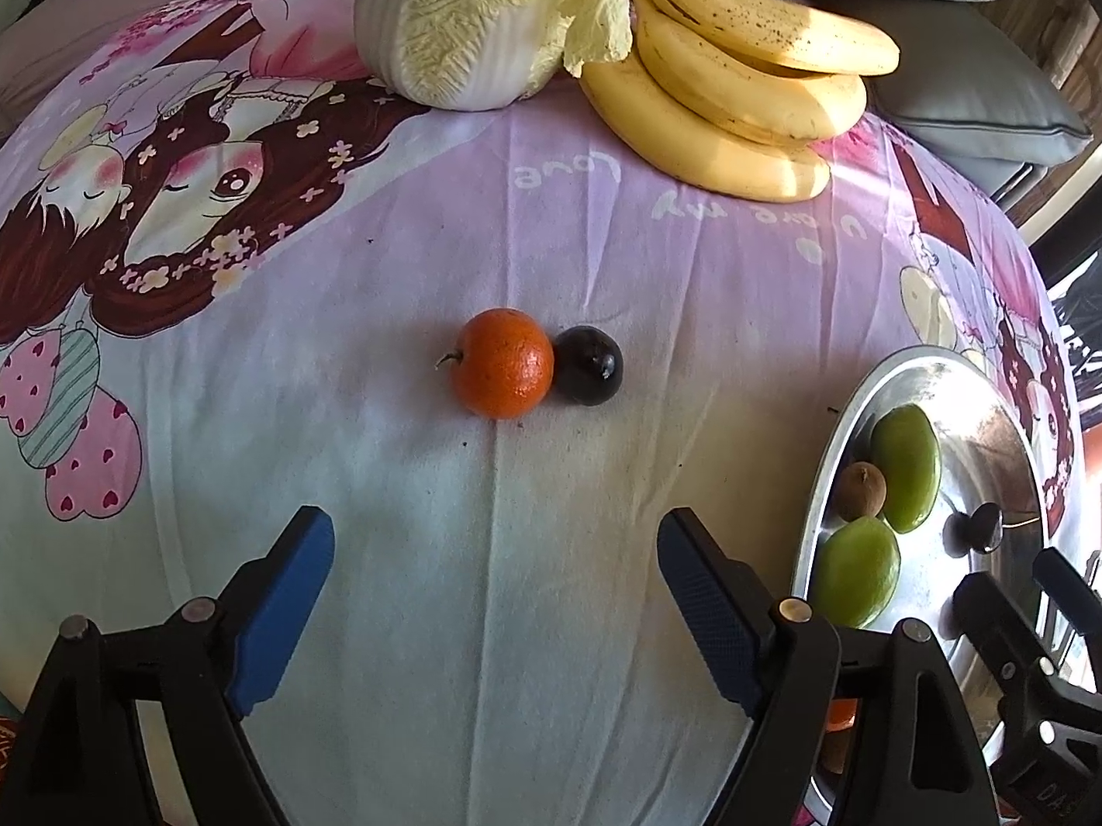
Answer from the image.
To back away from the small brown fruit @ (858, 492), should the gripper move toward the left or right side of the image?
left
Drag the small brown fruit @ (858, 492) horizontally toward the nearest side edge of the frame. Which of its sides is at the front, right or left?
right
